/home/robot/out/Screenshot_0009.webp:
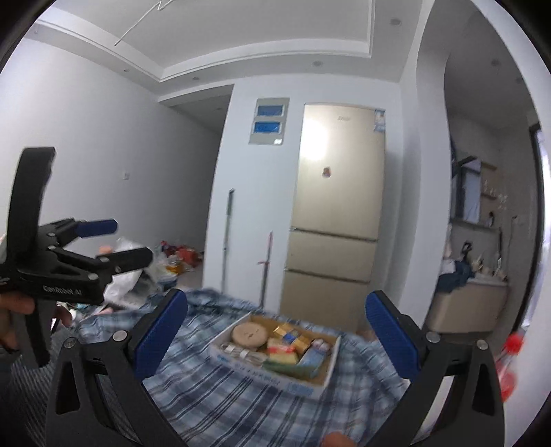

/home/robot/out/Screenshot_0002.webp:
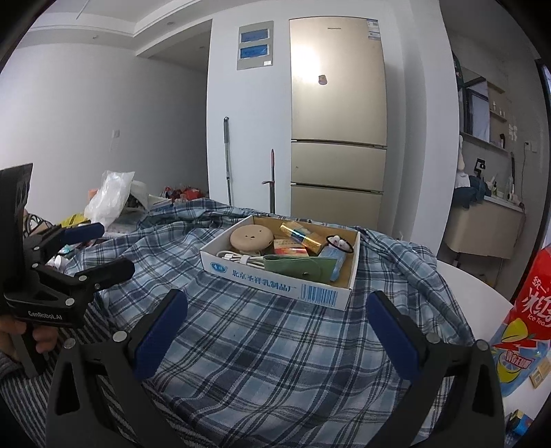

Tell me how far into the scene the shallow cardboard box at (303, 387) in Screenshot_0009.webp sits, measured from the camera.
0.29m

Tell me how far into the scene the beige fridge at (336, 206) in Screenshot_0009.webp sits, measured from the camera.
1.18m

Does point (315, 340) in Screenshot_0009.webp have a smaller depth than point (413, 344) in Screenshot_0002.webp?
no

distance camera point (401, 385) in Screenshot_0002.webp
0.14m

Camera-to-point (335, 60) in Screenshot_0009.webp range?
1.41m

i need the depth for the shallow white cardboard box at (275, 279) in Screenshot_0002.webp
0.29m

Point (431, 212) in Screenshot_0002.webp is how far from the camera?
1.04m

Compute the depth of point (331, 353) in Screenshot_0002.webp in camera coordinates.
0.20m

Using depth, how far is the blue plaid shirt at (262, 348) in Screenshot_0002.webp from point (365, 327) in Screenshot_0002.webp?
0.13m

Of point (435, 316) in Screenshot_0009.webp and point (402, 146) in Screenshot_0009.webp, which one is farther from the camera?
point (402, 146) in Screenshot_0009.webp

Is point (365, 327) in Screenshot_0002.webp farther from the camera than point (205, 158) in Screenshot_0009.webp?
no

